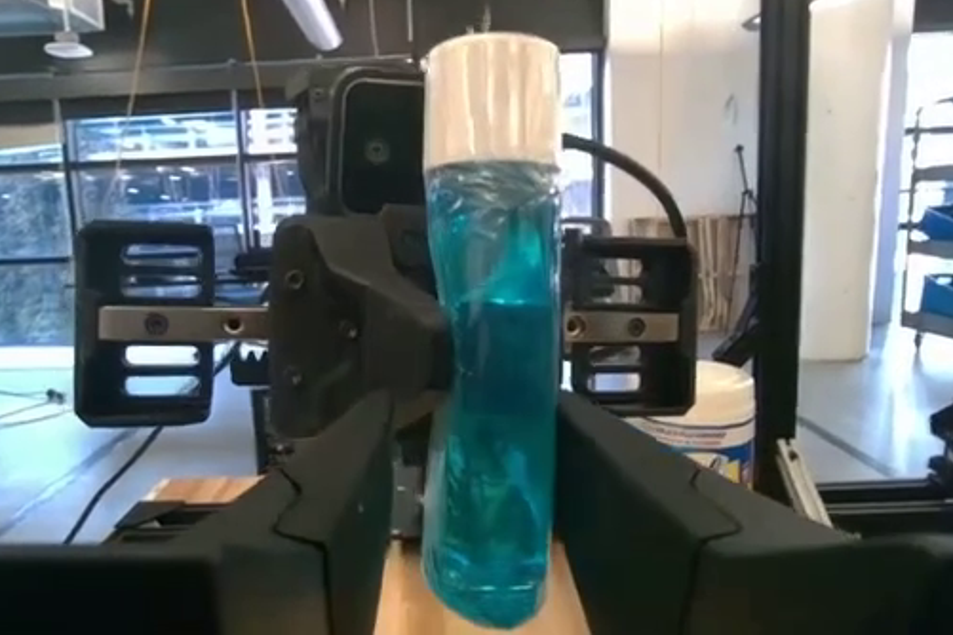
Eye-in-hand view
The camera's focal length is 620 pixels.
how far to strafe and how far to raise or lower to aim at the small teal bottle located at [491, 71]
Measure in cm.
0.1 cm to the right, 5.6 cm up

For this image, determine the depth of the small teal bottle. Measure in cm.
9.4 cm

